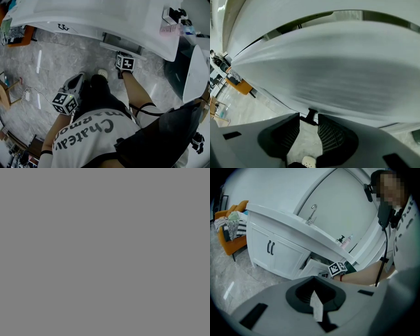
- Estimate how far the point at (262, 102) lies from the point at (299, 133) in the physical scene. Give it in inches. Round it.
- Somewhere around 27 inches.
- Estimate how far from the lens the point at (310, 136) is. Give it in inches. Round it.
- Somewhere near 19 inches.
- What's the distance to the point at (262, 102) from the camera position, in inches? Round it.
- 32 inches, roughly.
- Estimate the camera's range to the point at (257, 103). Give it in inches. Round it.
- Roughly 32 inches.
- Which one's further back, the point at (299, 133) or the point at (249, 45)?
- The point at (299, 133) is further away.
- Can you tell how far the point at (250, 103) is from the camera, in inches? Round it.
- Approximately 33 inches.
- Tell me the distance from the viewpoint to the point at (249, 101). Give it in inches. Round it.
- Approximately 34 inches.
